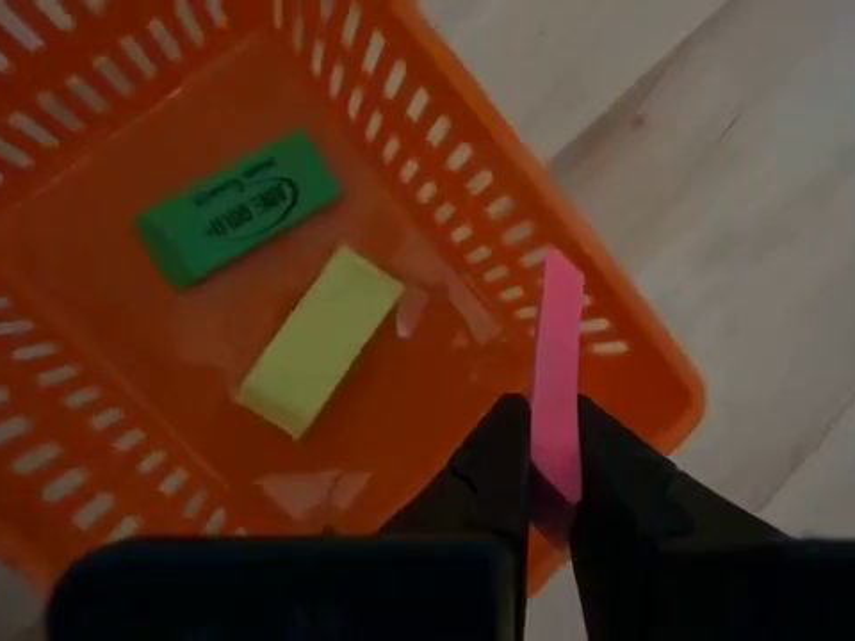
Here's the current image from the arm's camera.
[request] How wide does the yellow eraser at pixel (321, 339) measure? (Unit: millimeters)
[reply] about 20 mm
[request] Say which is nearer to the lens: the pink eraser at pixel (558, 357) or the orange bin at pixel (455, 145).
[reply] the pink eraser
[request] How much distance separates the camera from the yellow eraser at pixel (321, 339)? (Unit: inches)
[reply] about 5.9 in
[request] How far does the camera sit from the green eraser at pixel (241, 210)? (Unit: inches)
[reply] about 5.7 in
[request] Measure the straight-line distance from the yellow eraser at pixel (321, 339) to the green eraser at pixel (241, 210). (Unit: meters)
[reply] about 0.038 m
